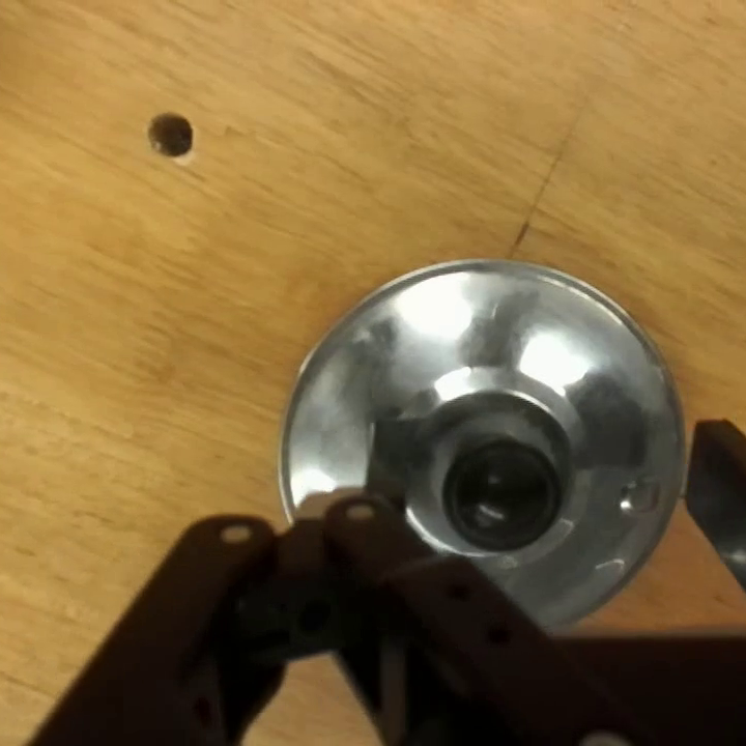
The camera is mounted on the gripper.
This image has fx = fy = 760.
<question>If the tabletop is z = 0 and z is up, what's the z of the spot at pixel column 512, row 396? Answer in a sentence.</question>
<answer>Relative to the tabletop, the height of the spot at pixel column 512, row 396 is 18 mm.</answer>
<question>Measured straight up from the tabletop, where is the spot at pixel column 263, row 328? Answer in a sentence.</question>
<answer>Measured up from the tabletop, the spot at pixel column 263, row 328 is at 0 mm.</answer>
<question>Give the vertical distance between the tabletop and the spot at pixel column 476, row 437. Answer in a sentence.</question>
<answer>Relative to the tabletop, the height of the spot at pixel column 476, row 437 is 27 mm.</answer>
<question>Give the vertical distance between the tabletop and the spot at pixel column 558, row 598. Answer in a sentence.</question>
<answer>Measured up from the tabletop, the spot at pixel column 558, row 598 is at 16 mm.</answer>
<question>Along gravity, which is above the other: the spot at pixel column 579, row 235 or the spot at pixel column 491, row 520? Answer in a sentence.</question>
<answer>Of the spot at pixel column 579, row 235 and the spot at pixel column 491, row 520, the spot at pixel column 491, row 520 is higher.</answer>
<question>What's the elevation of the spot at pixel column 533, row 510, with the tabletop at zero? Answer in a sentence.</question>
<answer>Relative to the tabletop, the height of the spot at pixel column 533, row 510 is 31 mm.</answer>
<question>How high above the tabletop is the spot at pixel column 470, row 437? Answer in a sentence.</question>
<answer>The spot at pixel column 470, row 437 is 26 mm above the tabletop.</answer>
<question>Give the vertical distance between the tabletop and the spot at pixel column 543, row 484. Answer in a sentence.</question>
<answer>The spot at pixel column 543, row 484 is 31 mm above the tabletop.</answer>
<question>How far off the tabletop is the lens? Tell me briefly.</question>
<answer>The lens's height over the tabletop is 172 mm.</answer>
